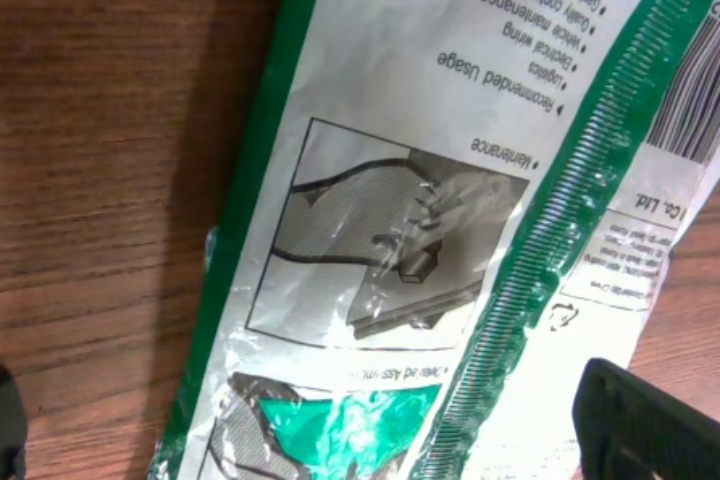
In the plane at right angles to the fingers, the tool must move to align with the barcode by 3.7 inches to the right and 1.8 inches up.
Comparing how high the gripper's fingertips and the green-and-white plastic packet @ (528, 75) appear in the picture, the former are lower.
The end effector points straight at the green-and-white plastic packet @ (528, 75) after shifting 1.7 inches to the right and 2.1 inches up.
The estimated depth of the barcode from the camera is 4.5 inches.
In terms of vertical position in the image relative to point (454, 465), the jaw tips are further up.
